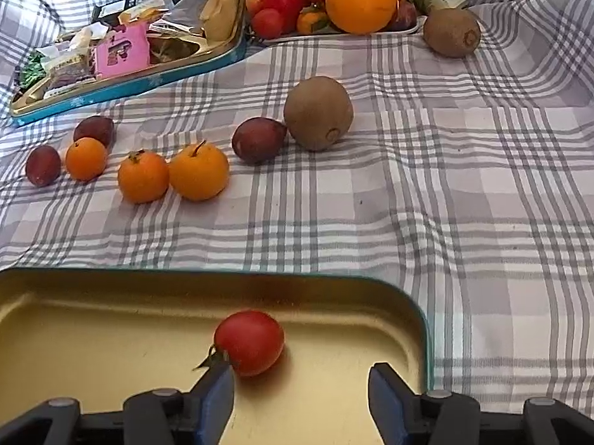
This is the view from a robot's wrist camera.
**Question:** To grasp the kiwi at (x=317, y=108), what opening width is needed (centimetres)? No need to be exact. Leave out the unit.
**Answer:** 5

**Question:** Please identify which of the gold tray at (x=99, y=337) and the red tomato at (x=251, y=337) is nearest the camera.
**Answer:** red tomato

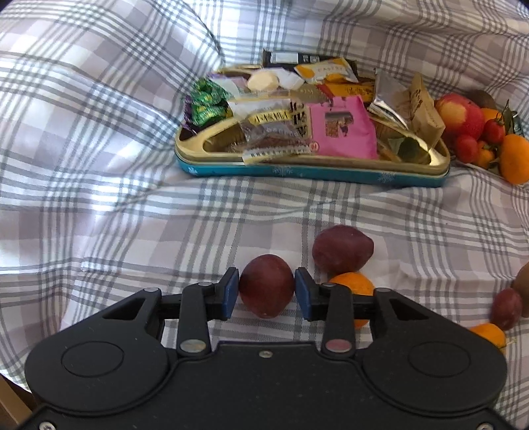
**Question:** To grasp the plum at (x=267, y=279), what opening width is needed (centimetres)? No need to be exact. Leave out the unit.
**Answer:** 4

**Question:** Please identify which of the checked cloth and the plum at (x=267, y=279) is nearest the camera.
**Answer:** plum

